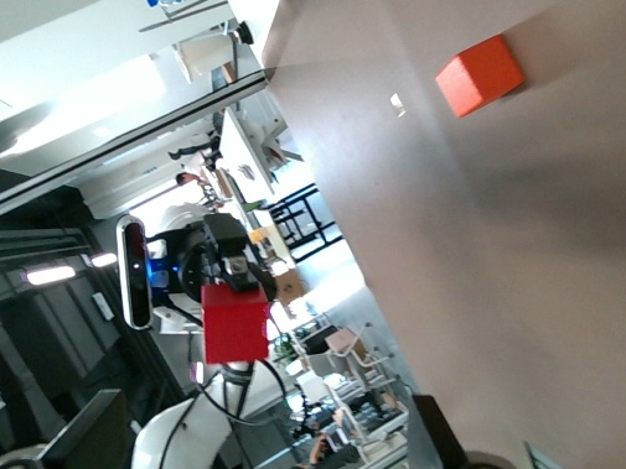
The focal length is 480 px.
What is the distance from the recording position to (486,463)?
0.364ft

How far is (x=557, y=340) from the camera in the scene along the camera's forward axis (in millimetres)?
597

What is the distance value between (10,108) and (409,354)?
282.8 centimetres

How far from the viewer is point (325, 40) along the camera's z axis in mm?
803

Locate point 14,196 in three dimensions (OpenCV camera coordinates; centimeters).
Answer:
(-73.9, -9.5, 116.2)

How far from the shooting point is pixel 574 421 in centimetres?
65.6

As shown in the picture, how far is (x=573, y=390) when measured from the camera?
619 mm

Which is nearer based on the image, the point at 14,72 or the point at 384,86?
the point at 384,86

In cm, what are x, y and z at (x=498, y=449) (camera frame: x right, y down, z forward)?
(39.0, 45.3, 101.2)

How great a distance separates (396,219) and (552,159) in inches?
18.20

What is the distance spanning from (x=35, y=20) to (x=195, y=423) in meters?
2.375

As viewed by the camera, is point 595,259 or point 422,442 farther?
point 595,259

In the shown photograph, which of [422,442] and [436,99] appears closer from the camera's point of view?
[422,442]

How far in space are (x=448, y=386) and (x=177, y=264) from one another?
0.860 meters

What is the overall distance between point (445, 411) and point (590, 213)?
3.110 ft

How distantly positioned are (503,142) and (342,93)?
404 millimetres

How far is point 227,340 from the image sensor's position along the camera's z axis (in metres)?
0.409

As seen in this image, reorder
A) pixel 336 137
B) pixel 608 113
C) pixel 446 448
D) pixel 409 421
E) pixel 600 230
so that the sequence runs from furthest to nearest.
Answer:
pixel 336 137
pixel 600 230
pixel 608 113
pixel 409 421
pixel 446 448

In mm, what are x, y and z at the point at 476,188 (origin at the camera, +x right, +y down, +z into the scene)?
(203, -57, 598)

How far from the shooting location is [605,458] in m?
0.632

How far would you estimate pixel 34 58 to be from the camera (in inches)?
96.86

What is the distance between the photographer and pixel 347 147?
0.966 meters

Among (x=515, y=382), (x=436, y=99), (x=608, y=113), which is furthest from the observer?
(x=515, y=382)
